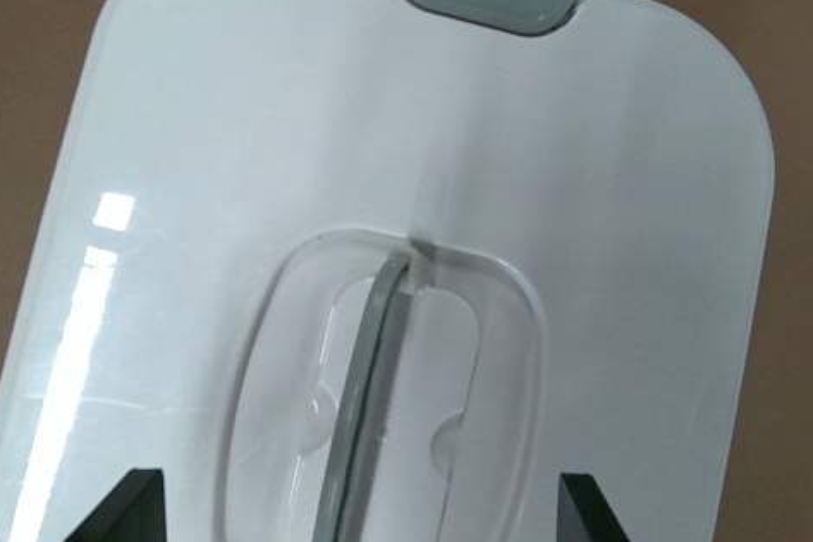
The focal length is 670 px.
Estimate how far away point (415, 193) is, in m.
0.22
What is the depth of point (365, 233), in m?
0.22
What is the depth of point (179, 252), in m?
0.21
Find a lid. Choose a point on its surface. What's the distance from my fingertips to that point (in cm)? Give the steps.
Where the fingertips would meet: pixel (364, 488), depth ≈ 16.4 cm
Lid: pixel (384, 258), depth ≈ 22.2 cm
Forward = object depth - fingertip depth = 22.2 - 16.4 = 5.8 cm
Right of the fingertips ≈ 0.3 cm
Down from the fingertips ≈ -5.5 cm
Total distance = √(forward² + right² + down²) = √(5.8² + 0.3² + (-5.5)²) = 8.0 cm
